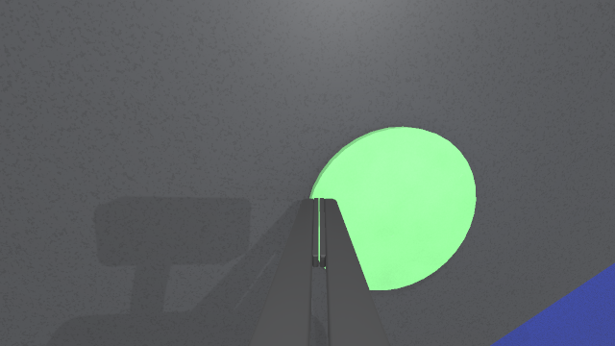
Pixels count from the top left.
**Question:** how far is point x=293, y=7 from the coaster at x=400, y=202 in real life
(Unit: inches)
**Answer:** 3.9in

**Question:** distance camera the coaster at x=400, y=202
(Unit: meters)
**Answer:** 0.137m

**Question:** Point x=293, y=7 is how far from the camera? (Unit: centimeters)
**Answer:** 10.9cm

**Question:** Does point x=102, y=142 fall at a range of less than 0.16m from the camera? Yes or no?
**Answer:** Yes

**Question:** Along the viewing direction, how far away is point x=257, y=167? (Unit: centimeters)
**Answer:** 12.5cm

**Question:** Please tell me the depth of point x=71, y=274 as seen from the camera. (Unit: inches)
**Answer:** 5.0in

